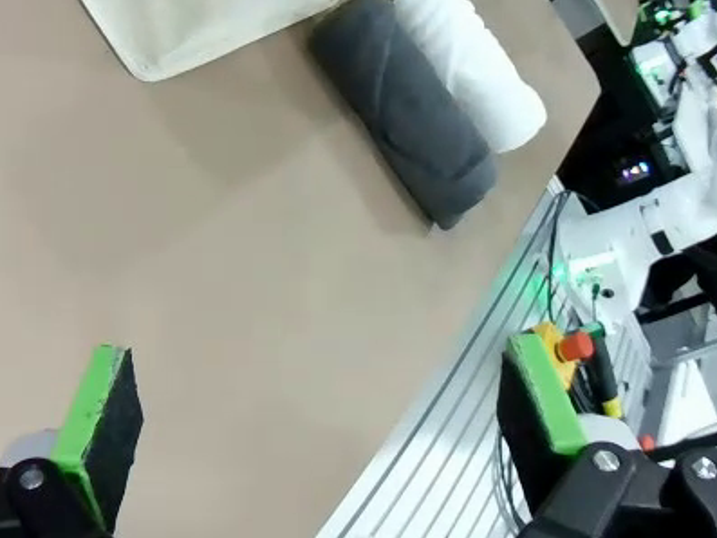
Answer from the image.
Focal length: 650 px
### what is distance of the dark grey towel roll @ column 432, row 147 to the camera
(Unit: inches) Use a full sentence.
Measured from the camera, the dark grey towel roll @ column 432, row 147 is 21.9 in away.

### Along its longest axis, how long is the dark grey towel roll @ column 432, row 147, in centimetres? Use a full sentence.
Measured along its longest side, the dark grey towel roll @ column 432, row 147 is about 20.7 cm.

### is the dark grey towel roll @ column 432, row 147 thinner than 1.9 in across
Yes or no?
No

